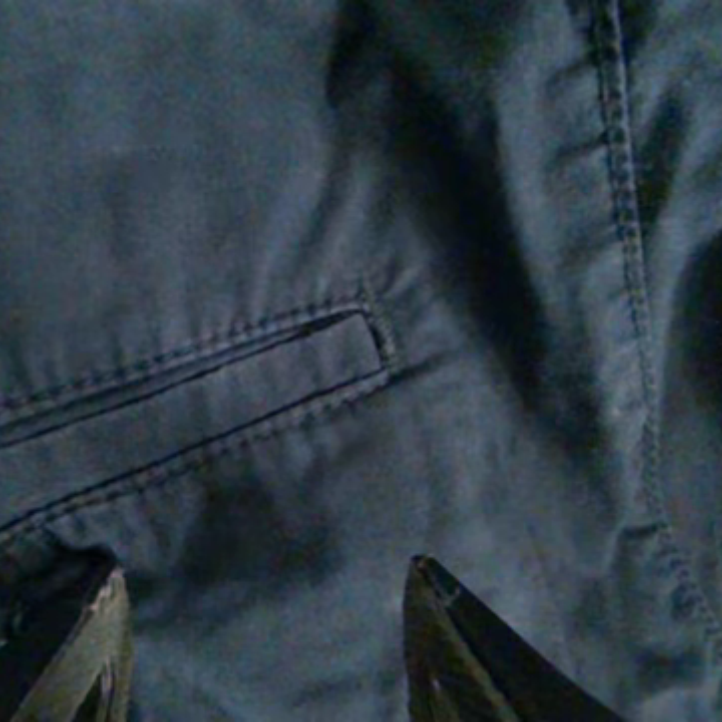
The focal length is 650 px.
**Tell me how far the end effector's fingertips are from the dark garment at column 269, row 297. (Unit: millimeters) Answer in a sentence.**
From the fingertips, the distance to the dark garment at column 269, row 297 comes to 48 millimeters.

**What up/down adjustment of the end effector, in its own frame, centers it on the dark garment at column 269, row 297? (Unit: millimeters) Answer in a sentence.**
For the arm to point straight at the dark garment at column 269, row 297, its up/down shift in the gripper frame is 33 millimeters up.

